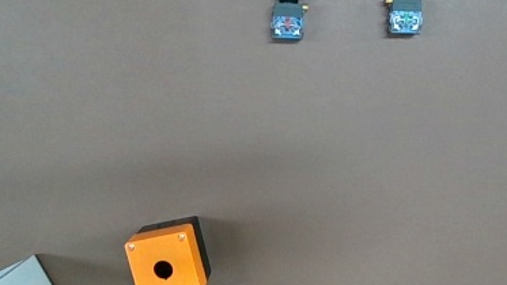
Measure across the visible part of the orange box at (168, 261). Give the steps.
Real size ≈ 8.6 cm
Endpoints: (130, 271), (205, 253)
Size in the image = √((205 − 130)² + (271 − 253)²) = 77 px
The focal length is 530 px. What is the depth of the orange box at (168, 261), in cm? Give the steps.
Distance = focal length × real size / size in the image = 530 × 8.6 / 77 = 59.2 cm
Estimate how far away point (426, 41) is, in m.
0.608
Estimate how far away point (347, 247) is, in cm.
65.0
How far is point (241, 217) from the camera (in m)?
0.644
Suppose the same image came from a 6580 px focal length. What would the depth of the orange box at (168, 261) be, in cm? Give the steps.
Distance = focal length × real size / size in the image = 6580 × 8.6 / 77 = 734.9 cm
